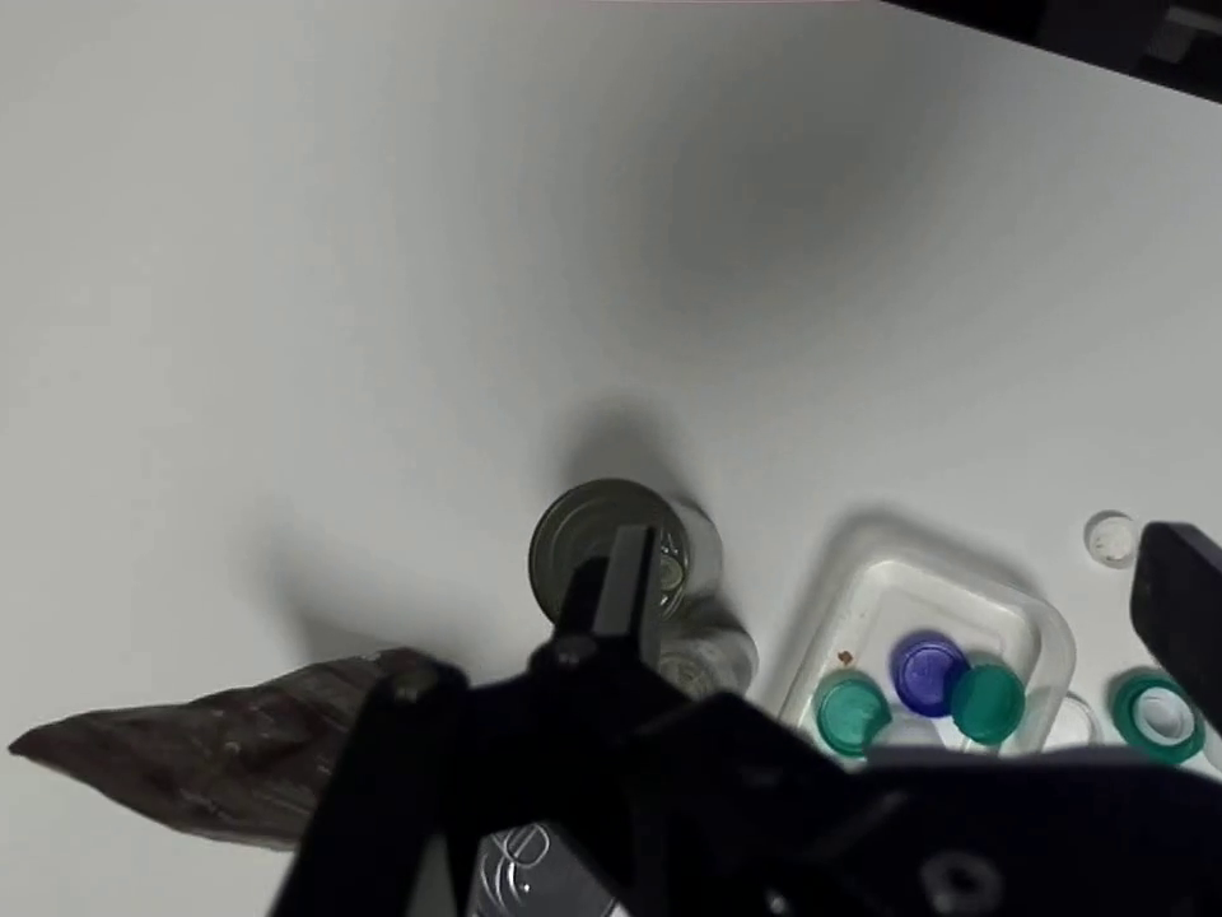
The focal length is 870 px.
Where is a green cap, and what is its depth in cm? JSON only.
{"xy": [988, 696], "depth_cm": 44.7}
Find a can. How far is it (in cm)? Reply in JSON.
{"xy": [609, 504], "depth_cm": 39.0}
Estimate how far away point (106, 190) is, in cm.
57.3
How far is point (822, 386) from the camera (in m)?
0.49
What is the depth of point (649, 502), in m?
0.39
